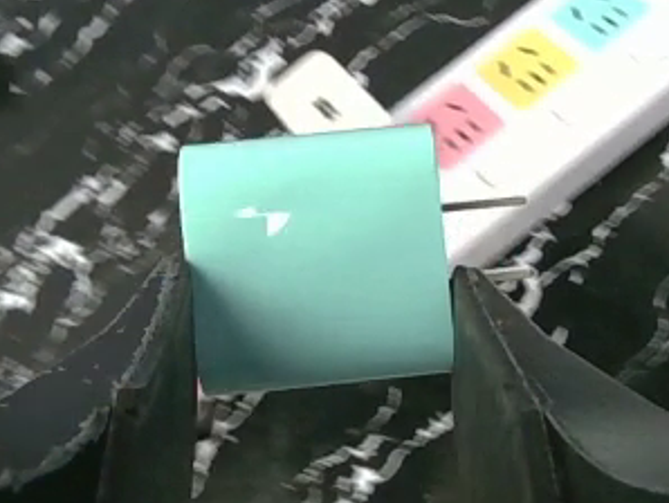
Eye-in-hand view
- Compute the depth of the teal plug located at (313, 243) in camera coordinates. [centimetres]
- 14.1 cm
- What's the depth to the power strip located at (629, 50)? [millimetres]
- 368 mm
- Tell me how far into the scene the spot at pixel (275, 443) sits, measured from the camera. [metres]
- 0.378 m
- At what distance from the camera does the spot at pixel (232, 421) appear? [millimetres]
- 388 mm
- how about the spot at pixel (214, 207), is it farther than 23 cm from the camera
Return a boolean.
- False
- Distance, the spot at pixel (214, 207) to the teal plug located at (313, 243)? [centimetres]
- 1.7 cm
